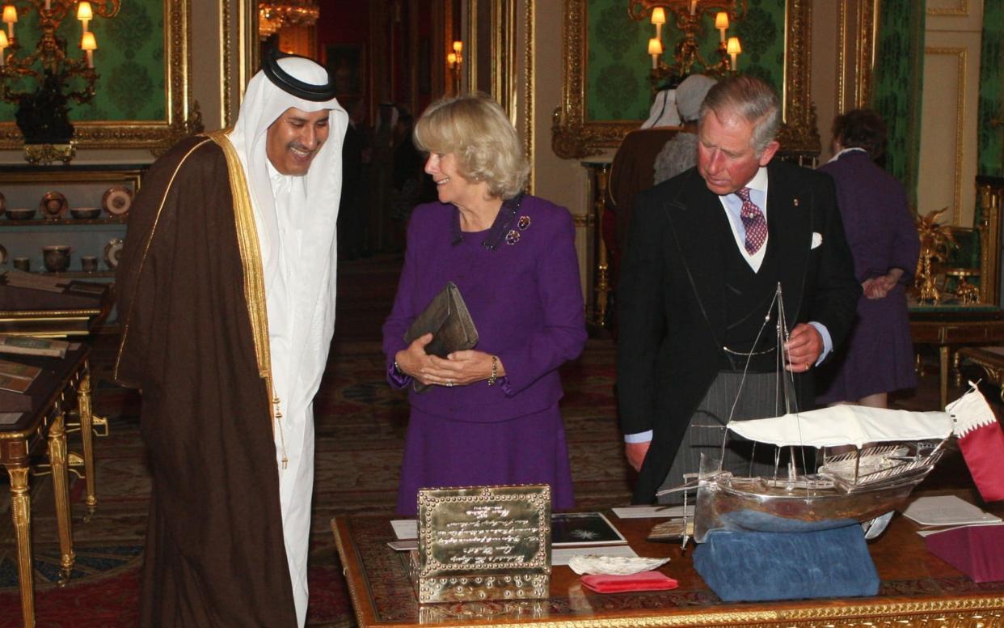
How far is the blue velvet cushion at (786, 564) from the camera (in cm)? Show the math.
Edge pixels: (693, 566), (872, 560)
Real size ~ 34.5 cm
Size in pixels = sqrt((872 - 693)**2 + (566 - 560)**2) = 179 px
Focal length ~ 1260 px
Depth = focal length * real size / size in pixels = 1260 * 34.5 / 179 = 242.8 cm
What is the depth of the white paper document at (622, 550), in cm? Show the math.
Edge pixels: (551, 557), (636, 553)
Real size ~ 17.7 cm
Size in pixels = sqrt((636 - 551)**2 + (557 - 553)**2) = 85 px
Depth = focal length * real size / size in pixels = 1260 * 17.7 / 85 = 262.4 cm
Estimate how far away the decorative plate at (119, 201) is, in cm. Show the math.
Edge pixels: (102, 199), (132, 199)
Real size ~ 23.8 cm
Size in pixels = 132 - 102 = 30 px
Depth = focal length * real size / size in pixels = 1260 * 23.8 / 30 = 999.6 cm
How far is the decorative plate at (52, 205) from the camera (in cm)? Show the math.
Edge pixels: (39, 205), (68, 205)
Real size ~ 22.5 cm
Size in pixels = 68 - 39 = 29 px
Depth = focal length * real size / size in pixels = 1260 * 22.5 / 29 = 977.6 cm
